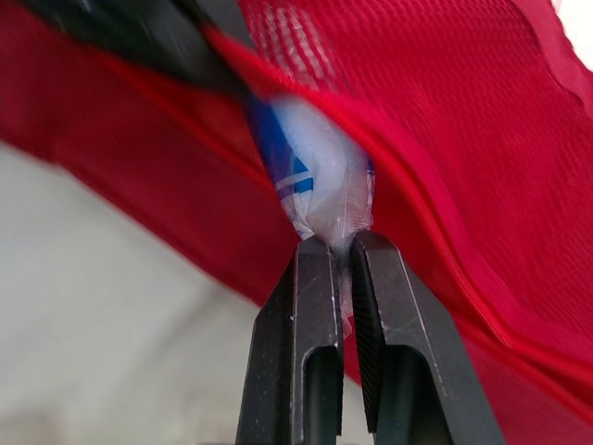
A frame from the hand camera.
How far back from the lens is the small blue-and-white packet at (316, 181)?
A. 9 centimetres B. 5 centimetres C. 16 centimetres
A.
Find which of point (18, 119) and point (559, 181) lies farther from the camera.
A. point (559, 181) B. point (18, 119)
A.
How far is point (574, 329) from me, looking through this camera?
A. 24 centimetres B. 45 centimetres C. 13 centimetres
C.
